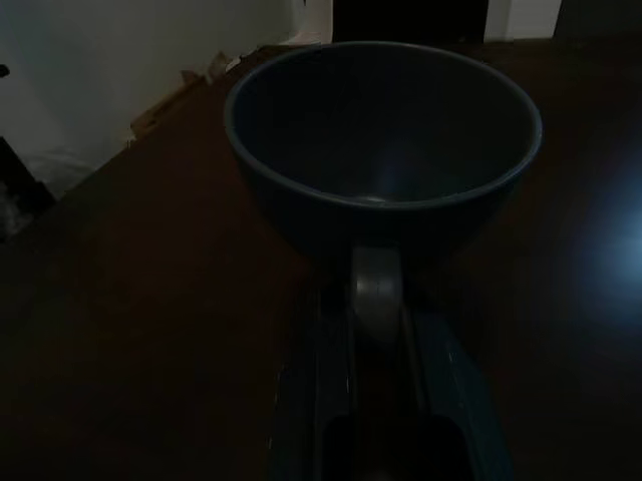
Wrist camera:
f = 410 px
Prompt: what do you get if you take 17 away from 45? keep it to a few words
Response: 28

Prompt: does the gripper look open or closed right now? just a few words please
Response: mostly closed

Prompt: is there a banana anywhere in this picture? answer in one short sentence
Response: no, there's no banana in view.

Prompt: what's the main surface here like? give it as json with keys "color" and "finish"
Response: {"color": "dark brown", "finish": "slightly shiny"}

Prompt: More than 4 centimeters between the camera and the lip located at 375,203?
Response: yes

